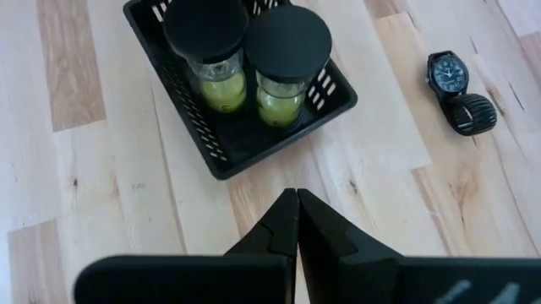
From the viewpoint of someone looking back toward the camera, is the black wristwatch right of the black disc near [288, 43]?
[1] no [2] yes
[1] no
To slide the black wristwatch until it touches the black disc, which way, right or left, must the black wristwatch be pushed as seen in the image?
[1] left [2] right
[1] left
In top-left-origin pixel coordinates, would checking whether the y of the black wristwatch is below the y of the black disc numerically return true?
[1] yes [2] no
[2] no
With y measured upward from the image's bottom edge, which of the black disc or the black wristwatch comes first when sorting by y descending?
[1] the black disc [2] the black wristwatch
[1] the black disc
